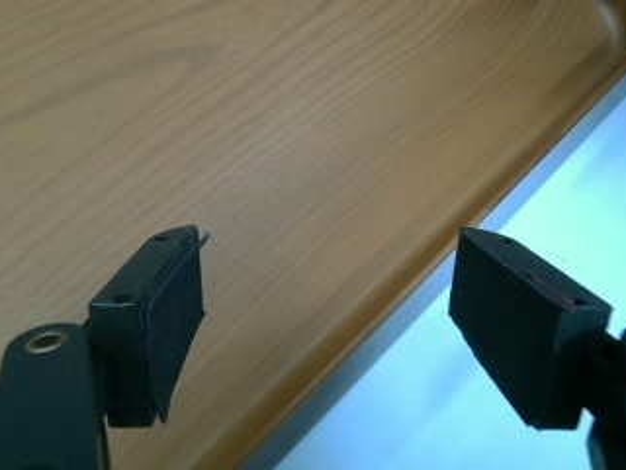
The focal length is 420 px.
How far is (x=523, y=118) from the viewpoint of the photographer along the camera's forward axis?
0.576 feet

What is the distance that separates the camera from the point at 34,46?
15.8cm

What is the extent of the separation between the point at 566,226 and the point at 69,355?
166mm

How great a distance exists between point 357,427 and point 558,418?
0.204 ft

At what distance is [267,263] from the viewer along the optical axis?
13.8 centimetres

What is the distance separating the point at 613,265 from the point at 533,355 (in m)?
0.11

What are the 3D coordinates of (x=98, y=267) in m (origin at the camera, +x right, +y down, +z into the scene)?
(-0.068, 0.010, 0.131)

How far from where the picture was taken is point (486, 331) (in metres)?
0.09

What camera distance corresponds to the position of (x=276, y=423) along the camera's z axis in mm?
114

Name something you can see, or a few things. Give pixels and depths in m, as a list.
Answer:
- tray (165, 128): 0.152 m

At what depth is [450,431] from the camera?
128 mm

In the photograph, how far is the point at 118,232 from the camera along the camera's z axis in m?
0.14

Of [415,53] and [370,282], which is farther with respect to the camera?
[415,53]

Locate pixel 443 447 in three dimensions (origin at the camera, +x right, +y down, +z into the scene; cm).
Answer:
(3.8, 6.2, 12.6)

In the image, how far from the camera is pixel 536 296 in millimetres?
75

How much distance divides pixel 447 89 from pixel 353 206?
6.9 centimetres

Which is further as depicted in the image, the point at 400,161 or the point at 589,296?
the point at 400,161

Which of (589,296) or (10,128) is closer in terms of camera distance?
(589,296)
